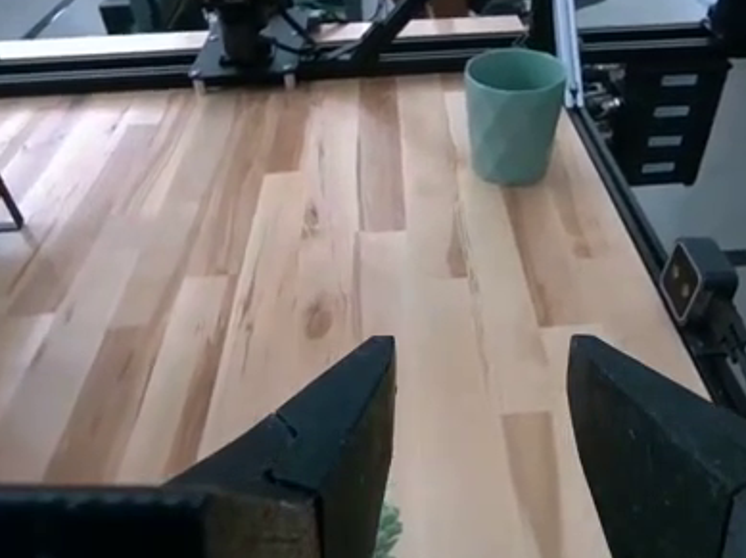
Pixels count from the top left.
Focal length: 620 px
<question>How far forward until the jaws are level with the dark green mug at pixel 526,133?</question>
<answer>about 44.3 cm</answer>
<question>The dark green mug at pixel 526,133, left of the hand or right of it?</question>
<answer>right</answer>
